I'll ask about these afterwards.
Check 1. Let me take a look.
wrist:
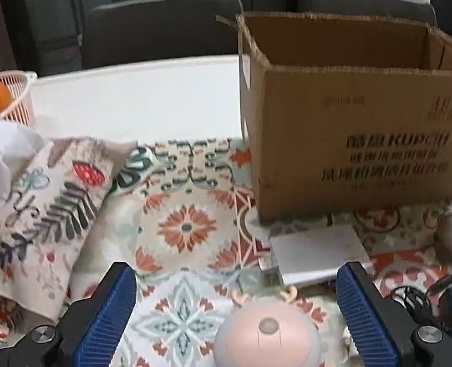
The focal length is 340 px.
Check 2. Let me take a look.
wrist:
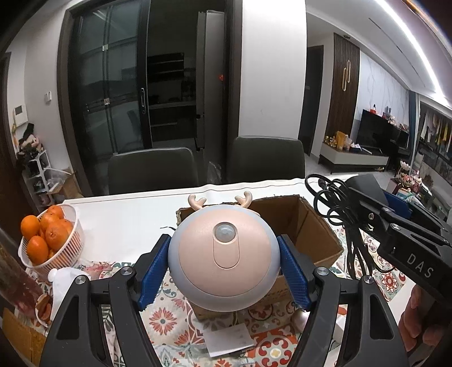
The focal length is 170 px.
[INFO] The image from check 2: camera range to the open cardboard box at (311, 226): 28.5 centimetres
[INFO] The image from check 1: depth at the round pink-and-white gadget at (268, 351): 18.7 centimetres
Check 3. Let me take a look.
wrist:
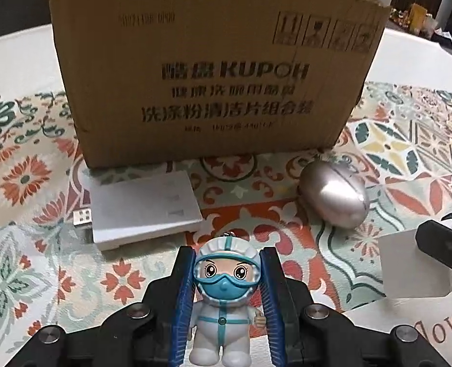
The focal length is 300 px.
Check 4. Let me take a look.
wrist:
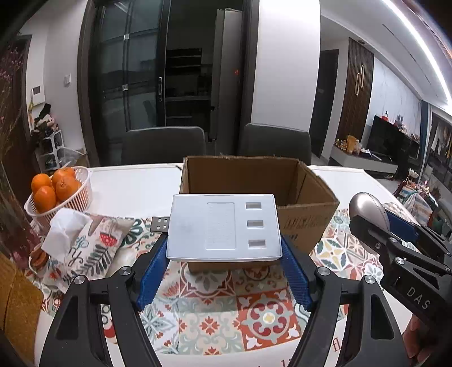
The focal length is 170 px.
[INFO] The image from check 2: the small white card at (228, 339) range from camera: 20.8 centimetres
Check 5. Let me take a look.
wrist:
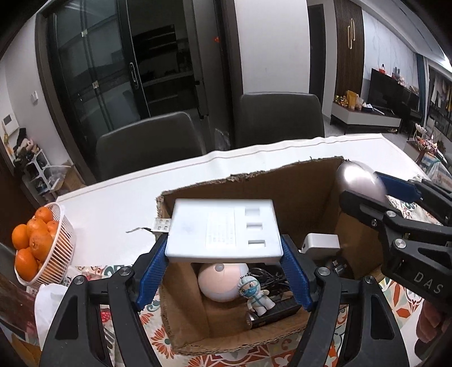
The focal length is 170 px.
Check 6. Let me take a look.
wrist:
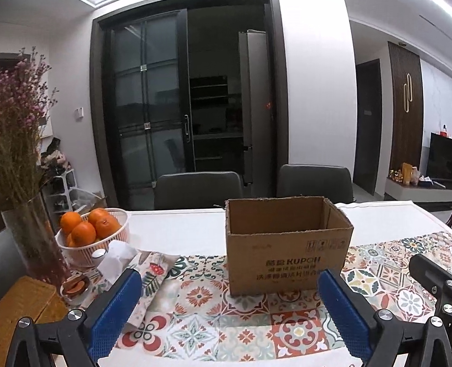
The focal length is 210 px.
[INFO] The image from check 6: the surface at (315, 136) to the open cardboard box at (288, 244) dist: 136.9 centimetres
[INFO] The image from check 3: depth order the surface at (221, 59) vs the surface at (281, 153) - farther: The surface at (281, 153)
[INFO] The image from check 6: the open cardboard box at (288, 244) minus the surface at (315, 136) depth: -115.6 centimetres
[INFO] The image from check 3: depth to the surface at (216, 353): 9.6 centimetres
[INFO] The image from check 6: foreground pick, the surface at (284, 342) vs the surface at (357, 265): The surface at (284, 342)
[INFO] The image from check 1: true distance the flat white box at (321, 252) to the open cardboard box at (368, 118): 11.0 centimetres
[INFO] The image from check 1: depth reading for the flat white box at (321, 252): 26.2 centimetres
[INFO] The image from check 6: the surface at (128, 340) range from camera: 27.0 centimetres
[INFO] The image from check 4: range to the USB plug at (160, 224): 11.8 centimetres
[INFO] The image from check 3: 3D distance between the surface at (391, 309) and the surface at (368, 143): 17.9 centimetres
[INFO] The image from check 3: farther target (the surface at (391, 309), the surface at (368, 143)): The surface at (368, 143)
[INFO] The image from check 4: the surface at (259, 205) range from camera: 11.7 centimetres
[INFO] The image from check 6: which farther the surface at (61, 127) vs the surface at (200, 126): The surface at (200, 126)
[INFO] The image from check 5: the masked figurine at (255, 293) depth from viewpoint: 16.8 centimetres
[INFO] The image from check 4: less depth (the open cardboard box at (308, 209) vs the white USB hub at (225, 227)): The white USB hub
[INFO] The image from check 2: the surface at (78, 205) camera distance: 48.5 centimetres
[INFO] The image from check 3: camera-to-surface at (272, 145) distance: 25.5 centimetres
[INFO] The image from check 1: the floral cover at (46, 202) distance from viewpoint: 26.0 centimetres
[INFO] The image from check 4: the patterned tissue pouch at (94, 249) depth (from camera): 22.7 centimetres
